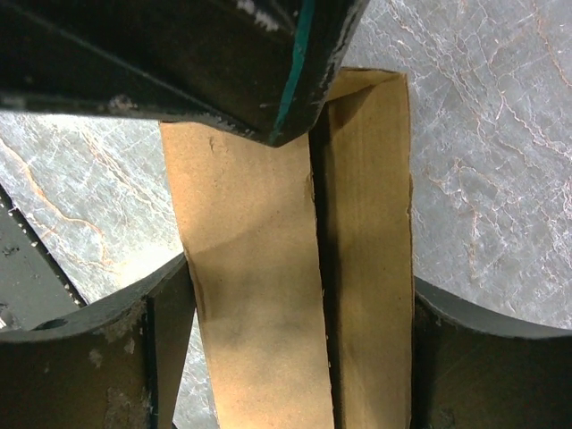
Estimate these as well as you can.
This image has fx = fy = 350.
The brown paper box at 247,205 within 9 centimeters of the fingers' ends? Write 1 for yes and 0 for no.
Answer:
1
